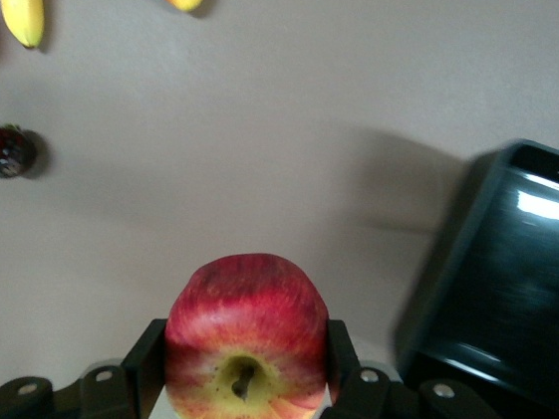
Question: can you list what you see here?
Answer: i can see an apple between the gripper's jaws, a shiny dark container, a small dark fruit and two yellow things at the top edge.

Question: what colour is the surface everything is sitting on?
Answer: the surface is a light grey.

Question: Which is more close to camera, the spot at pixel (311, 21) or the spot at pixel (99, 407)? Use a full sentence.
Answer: Of the two, the spot at pixel (311, 21) and the spot at pixel (99, 407), the one nearest the camera is the spot at pixel (99, 407).

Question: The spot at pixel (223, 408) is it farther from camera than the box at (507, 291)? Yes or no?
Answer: No

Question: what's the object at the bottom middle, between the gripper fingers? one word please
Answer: apple

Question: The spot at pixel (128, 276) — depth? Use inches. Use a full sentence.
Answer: In camera coordinates, the spot at pixel (128, 276) has a depth of 20.1 inches.

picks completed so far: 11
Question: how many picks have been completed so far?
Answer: 11 picks have been completed so far.

